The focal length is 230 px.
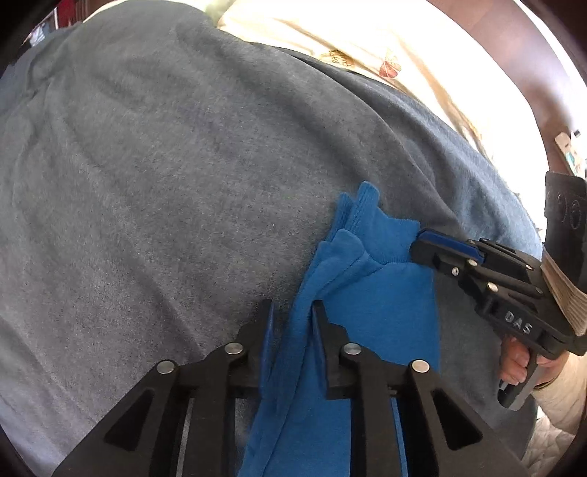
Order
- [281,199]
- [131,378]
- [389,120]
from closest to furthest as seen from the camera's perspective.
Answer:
1. [131,378]
2. [281,199]
3. [389,120]

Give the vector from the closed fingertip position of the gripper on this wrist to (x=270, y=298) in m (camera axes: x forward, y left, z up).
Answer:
(-0.014, 0.010, 0.009)

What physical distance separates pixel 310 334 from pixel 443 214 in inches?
5.48

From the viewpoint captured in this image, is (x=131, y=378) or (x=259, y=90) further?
(x=259, y=90)

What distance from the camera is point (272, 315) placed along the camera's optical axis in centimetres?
10.4

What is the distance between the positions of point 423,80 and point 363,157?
16.3 centimetres

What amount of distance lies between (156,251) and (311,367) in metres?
0.103

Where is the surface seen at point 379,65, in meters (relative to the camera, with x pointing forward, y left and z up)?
(0.171, -0.099, 0.202)

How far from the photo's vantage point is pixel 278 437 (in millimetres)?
94

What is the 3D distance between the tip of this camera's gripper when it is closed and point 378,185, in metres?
0.105

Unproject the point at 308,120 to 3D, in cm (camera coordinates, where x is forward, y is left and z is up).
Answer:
(14.2, -1.3, 9.1)

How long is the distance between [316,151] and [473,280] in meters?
0.132

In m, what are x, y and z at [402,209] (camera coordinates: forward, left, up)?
(0.154, -0.085, 0.030)

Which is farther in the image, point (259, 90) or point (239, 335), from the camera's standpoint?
point (259, 90)

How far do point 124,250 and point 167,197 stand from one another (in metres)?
0.040

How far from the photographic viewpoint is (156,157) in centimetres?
11.7

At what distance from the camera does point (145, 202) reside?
11.0 cm

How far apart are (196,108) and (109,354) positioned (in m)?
0.165

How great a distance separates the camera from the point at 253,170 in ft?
0.435

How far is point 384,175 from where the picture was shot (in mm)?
151

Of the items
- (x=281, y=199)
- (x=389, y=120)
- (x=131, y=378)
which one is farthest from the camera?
(x=389, y=120)

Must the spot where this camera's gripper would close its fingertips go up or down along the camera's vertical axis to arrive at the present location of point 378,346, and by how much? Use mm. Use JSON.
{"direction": "down", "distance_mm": 22}

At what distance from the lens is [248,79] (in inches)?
5.42

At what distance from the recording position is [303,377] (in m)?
0.106

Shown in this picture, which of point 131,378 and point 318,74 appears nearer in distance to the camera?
point 131,378

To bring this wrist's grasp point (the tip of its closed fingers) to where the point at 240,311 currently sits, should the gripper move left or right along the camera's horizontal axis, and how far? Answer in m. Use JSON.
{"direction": "left", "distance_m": 0.025}

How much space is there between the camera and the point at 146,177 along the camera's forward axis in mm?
113
